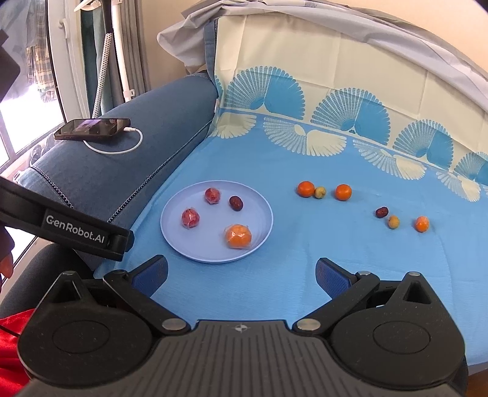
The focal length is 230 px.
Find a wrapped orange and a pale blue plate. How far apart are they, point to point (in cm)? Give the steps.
Wrapped orange: at (238, 236), depth ~ 36.4 cm
Pale blue plate: at (195, 250), depth ~ 37.1 cm
Gap across the image ~ 7.7 cm
Depth gap = 37.1 - 36.4 = 0.7 cm
Distance = sqrt(gap across the image**2 + depth gap**2) = sqrt(7.7**2 + 0.7**2) = 7.7 cm
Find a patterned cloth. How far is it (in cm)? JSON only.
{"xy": [335, 116], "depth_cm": 66.4}
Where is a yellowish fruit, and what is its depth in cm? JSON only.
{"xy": [320, 192], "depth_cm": 48.2}
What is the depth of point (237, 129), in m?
0.719
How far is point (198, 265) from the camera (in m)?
0.355
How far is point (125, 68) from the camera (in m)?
0.705
